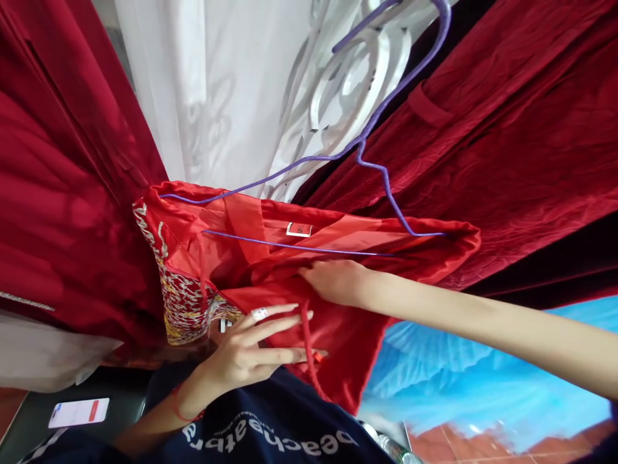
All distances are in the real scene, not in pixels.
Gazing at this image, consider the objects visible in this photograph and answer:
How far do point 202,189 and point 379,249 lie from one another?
0.889 ft

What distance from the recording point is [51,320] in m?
0.299

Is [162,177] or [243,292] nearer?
[243,292]

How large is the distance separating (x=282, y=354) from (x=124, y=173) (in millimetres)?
389

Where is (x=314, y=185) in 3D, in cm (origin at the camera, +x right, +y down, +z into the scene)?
(0.7, -15.5, 54.5)

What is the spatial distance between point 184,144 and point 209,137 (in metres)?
0.103

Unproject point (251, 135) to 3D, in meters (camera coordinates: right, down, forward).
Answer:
(-0.144, -0.329, 0.502)

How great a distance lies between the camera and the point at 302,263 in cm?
37.6

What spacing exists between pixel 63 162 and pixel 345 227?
343 mm

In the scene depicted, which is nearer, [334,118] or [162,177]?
[334,118]

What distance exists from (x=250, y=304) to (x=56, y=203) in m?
0.304

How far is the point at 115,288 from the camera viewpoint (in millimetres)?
388

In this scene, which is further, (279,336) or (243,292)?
(243,292)

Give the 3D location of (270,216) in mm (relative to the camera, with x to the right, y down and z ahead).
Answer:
(-47, -25, 245)

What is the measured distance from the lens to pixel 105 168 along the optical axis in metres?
0.209

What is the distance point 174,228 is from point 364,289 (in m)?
0.205

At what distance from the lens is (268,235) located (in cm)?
28.5

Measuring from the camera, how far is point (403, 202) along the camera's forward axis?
15.03 inches

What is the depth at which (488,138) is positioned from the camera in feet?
1.028

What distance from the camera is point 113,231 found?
0.264 meters

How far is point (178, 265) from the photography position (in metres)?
0.213
